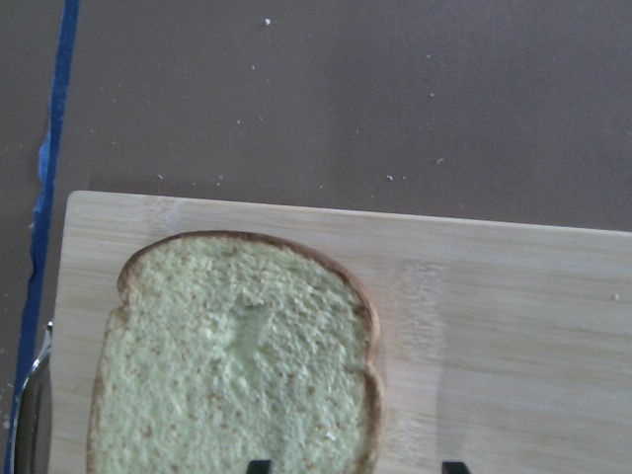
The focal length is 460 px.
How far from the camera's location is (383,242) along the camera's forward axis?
180 mm

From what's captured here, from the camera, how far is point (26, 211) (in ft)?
0.782

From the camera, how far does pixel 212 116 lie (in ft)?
0.712

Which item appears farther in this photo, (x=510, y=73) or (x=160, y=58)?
(x=160, y=58)

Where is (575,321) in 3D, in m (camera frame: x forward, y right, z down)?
(0.164, 0.093, 0.031)

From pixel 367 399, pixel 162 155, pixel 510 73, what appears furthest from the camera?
pixel 162 155

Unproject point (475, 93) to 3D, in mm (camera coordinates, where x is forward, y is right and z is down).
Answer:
(190, 66, -59)

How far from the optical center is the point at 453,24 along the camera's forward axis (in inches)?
7.59

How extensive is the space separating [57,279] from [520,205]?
207 millimetres

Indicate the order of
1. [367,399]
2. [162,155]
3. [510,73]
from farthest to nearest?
1. [162,155]
2. [510,73]
3. [367,399]

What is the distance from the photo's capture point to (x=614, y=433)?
161mm

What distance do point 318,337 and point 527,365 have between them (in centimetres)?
7.7

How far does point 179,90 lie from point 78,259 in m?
0.093

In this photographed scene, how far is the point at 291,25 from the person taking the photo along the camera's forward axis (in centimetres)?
21.0

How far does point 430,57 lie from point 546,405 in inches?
5.69

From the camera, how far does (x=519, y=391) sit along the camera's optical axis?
0.167m

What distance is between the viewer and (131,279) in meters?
0.181

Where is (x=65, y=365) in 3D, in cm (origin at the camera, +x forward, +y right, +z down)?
(20.9, -11.5, 6.0)

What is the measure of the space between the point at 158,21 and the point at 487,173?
0.174 metres

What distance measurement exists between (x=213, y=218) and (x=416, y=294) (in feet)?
0.297

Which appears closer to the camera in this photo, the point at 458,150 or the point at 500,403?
the point at 500,403

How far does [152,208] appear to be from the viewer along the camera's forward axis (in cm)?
20.4
